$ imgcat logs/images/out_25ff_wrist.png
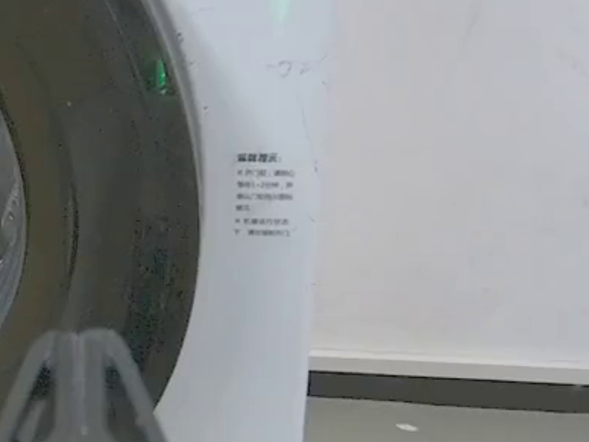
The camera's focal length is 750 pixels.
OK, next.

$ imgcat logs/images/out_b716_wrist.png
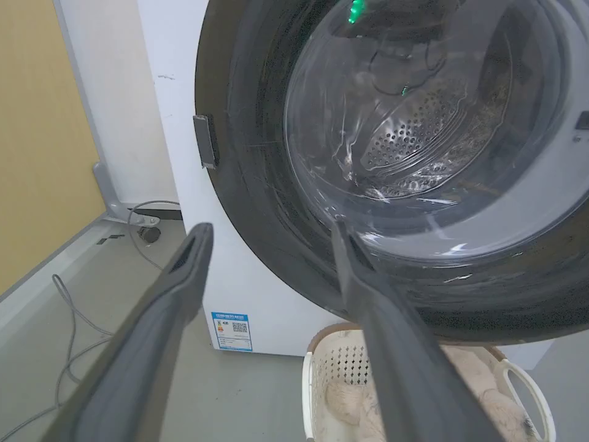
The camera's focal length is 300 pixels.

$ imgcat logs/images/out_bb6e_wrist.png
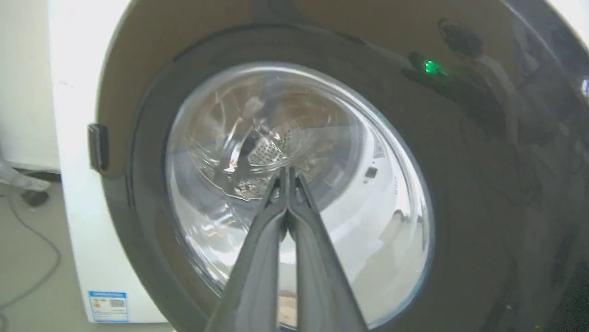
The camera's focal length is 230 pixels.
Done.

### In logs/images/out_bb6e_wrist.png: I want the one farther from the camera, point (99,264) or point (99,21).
I think point (99,264).

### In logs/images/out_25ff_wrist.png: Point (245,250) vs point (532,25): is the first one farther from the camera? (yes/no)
No.

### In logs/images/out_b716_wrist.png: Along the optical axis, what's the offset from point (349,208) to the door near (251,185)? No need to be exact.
Close to -0.07 m.

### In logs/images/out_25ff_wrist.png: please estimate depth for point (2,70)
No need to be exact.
Somewhere near 0.36 m.

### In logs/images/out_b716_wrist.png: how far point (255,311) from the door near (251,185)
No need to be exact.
I'd say 0.26 m.

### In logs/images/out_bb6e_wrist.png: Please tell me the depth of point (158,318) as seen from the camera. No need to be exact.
Roughly 0.51 m from the viewpoint.

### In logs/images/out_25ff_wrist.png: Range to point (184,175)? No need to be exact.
About 0.36 m.

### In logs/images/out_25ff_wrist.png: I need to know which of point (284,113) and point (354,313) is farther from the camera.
Point (354,313) is further away.

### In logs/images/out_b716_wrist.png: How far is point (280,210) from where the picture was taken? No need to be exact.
That's 0.40 m.

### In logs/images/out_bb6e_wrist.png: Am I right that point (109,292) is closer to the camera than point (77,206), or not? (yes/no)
No.

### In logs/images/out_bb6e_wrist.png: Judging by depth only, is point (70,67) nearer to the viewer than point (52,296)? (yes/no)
Yes.

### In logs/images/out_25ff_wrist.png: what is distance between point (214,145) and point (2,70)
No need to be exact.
That's roughly 0.12 m.

